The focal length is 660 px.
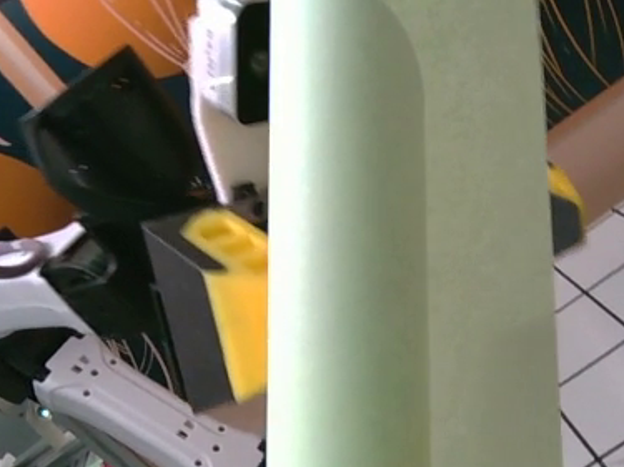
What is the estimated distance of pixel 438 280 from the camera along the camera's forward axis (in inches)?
4.44

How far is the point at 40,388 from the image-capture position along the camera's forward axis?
542mm

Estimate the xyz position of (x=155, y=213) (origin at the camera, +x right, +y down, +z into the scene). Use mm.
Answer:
(-69, -8, 296)

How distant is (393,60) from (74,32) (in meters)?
0.73

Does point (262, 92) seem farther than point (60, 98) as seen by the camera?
No

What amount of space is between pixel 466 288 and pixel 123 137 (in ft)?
0.68

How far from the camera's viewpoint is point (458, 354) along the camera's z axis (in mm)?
114

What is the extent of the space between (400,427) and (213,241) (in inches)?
5.11

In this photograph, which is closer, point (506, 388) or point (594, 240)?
point (506, 388)

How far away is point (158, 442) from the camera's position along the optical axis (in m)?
0.53

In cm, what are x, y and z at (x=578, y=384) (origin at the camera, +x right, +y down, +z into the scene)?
(24.7, 14.1, 59.1)

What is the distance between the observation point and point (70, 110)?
0.904ft

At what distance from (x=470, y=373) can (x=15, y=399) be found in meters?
0.53

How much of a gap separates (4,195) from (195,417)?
1.282 ft

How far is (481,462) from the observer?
114mm

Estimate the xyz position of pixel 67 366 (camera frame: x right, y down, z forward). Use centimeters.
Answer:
(-20.4, 11.2, 54.7)

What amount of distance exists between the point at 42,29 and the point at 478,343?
2.346 ft

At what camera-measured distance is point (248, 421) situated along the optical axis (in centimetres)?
53.7

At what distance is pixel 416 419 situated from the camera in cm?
6.1

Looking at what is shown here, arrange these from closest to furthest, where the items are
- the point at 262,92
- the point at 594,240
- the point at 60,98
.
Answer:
the point at 262,92 → the point at 60,98 → the point at 594,240

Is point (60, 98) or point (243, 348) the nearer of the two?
point (243, 348)

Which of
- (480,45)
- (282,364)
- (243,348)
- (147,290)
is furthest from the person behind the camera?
(147,290)

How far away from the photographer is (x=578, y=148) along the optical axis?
803 mm
